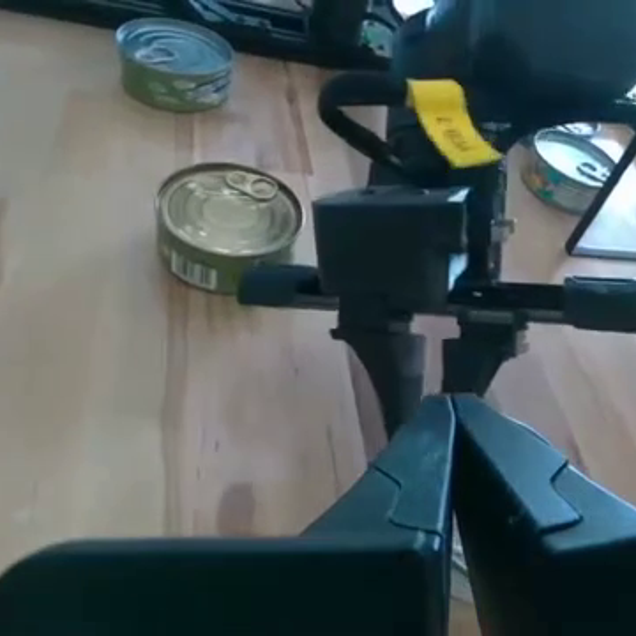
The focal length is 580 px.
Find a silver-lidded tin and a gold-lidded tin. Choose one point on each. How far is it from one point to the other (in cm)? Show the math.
Silver-lidded tin: at (566, 170), depth: about 49.4 cm
Gold-lidded tin: at (228, 211), depth: about 34.4 cm
Gap across the image: about 25.4 cm
Depth gap = 49.4 - 34.4 = 15.0 cm
Distance = sqrt(gap across the image^2 + depth gap^2) = sqrt(25.4^2 + 15.0^2) = 29.5 cm
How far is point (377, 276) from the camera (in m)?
0.203
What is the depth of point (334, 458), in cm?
28.9
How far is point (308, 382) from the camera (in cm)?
31.4
